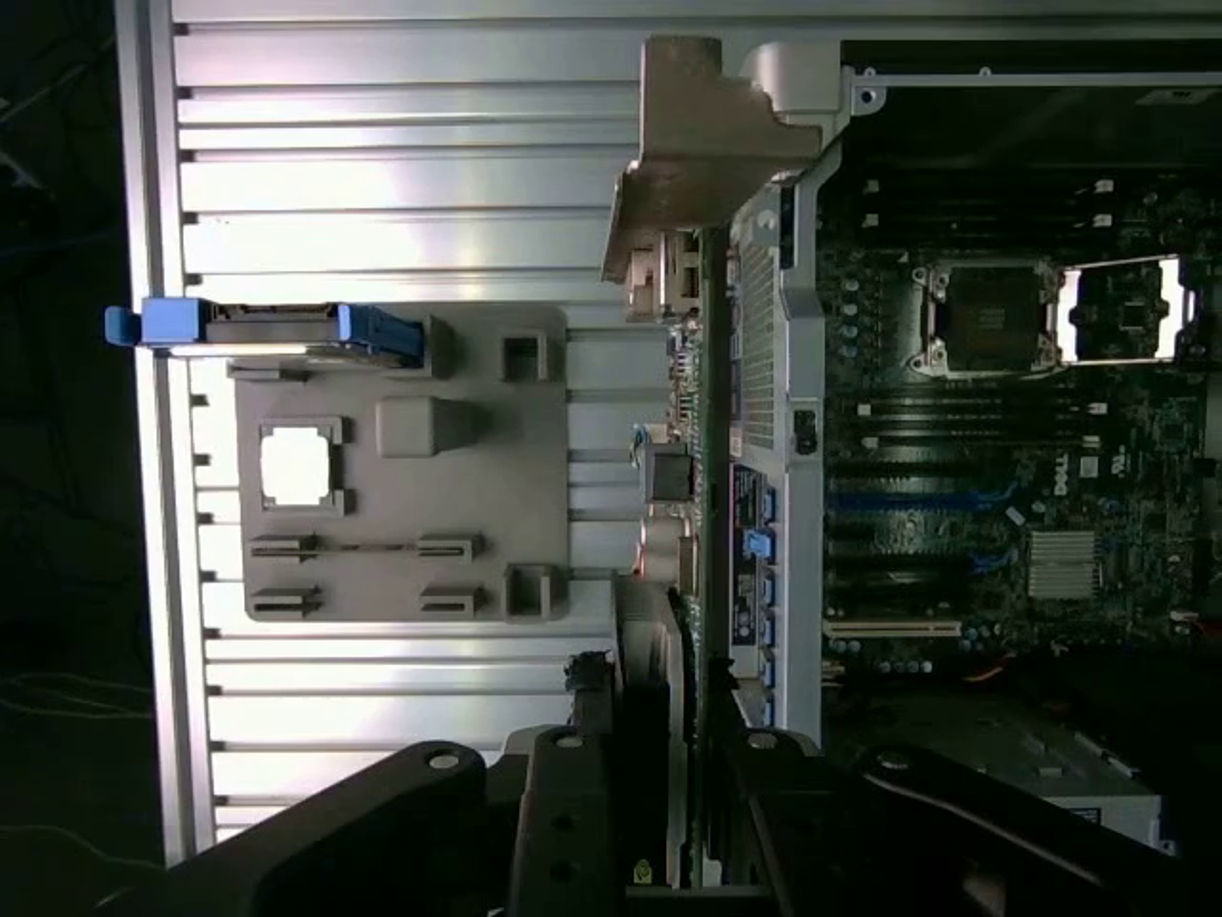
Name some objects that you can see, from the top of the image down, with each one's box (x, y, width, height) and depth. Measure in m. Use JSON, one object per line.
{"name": "open computer chassis", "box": [605, 38, 617, 703], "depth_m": 0.472}
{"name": "black computer motherboard", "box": [817, 168, 405, 510], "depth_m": 0.477}

